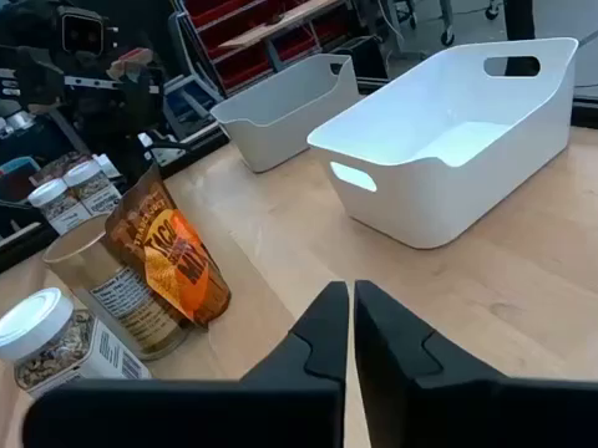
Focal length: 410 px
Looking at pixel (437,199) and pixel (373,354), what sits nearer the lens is pixel (373,354).
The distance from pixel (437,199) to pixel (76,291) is 26 centimetres.
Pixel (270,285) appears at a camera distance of 34 centimetres.
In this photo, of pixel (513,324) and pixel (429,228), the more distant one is pixel (429,228).
